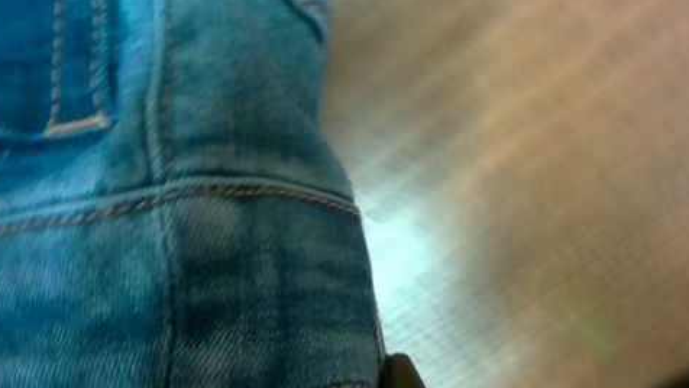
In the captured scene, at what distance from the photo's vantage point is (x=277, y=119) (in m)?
0.11

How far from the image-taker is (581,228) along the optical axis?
5.75 inches

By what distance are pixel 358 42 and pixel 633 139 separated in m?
0.09

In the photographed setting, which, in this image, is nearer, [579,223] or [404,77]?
[404,77]

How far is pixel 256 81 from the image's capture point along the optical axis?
0.11 m

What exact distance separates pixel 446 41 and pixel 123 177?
0.09 m

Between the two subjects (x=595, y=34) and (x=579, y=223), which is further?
(x=579, y=223)

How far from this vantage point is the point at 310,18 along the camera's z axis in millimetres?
113

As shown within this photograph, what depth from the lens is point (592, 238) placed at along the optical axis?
148mm

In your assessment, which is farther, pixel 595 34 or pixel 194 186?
pixel 595 34

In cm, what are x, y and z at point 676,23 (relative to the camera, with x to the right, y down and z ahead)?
(9.3, -4.8, 12.7)

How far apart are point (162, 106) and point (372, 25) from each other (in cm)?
5.3

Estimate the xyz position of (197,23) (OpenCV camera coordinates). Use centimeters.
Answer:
(-3.2, -3.8, 10.7)

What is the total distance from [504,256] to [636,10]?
0.08m

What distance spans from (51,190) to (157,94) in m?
0.04

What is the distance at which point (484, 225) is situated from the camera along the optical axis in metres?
0.14

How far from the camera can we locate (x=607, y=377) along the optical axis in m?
0.17

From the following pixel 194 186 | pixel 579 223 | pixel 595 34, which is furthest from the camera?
pixel 579 223

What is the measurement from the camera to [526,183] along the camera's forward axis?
13.8cm

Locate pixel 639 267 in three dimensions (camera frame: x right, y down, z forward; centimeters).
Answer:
(10.1, 2.5, 15.5)

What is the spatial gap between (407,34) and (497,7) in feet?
0.08

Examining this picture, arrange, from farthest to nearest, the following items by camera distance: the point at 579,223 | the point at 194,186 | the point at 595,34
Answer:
the point at 579,223, the point at 595,34, the point at 194,186

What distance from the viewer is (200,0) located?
0.348 ft
